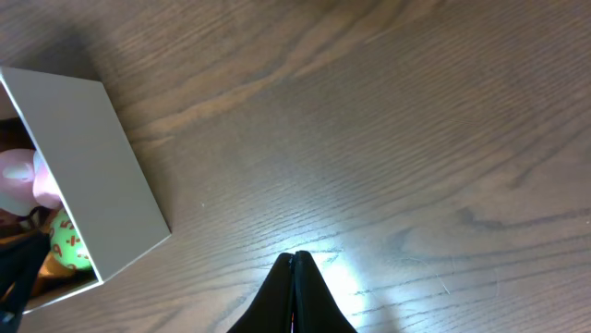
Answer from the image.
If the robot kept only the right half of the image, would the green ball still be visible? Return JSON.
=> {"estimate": "no"}
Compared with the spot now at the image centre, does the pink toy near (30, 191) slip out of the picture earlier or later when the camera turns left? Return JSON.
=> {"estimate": "later"}
